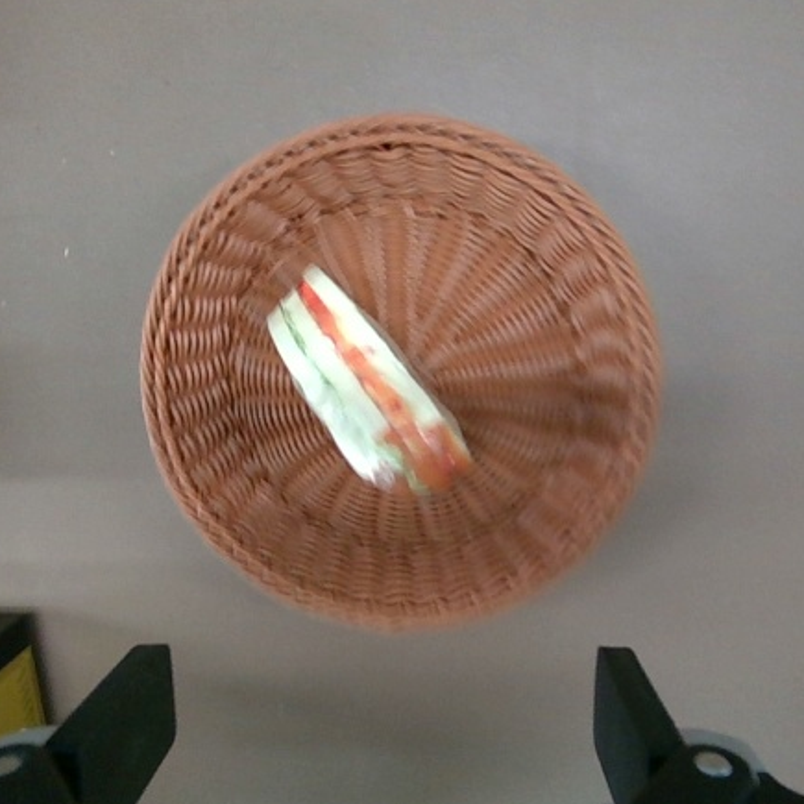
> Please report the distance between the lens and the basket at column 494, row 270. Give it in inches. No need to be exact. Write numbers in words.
seventeen inches
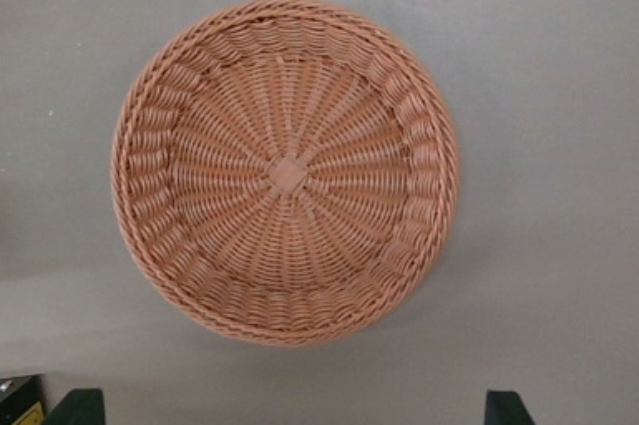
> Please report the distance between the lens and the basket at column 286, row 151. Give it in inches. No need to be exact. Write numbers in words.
twenty-three inches
